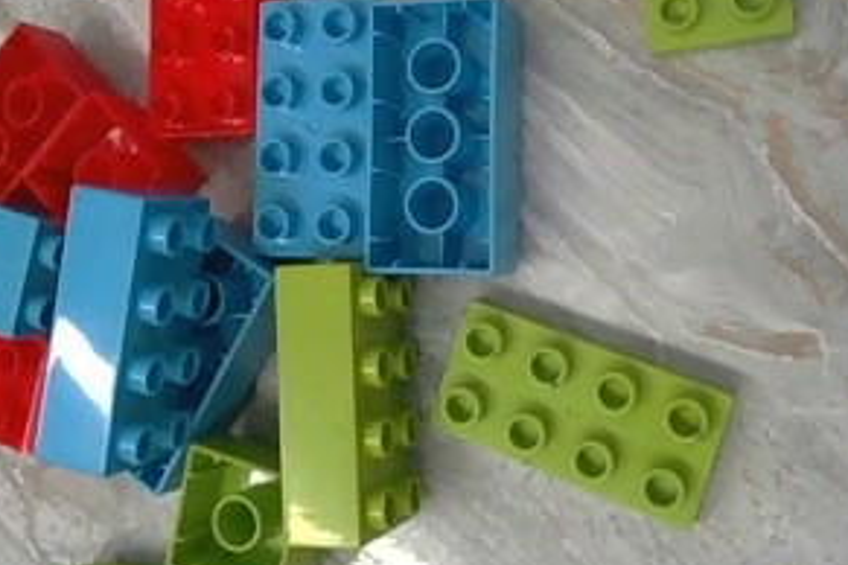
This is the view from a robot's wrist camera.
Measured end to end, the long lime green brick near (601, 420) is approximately 6.2 centimeters.
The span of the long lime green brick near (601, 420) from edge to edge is 3.1 centimeters.
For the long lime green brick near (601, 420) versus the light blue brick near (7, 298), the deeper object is the light blue brick.
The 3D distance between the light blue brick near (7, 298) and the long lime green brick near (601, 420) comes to 15.2 centimeters.
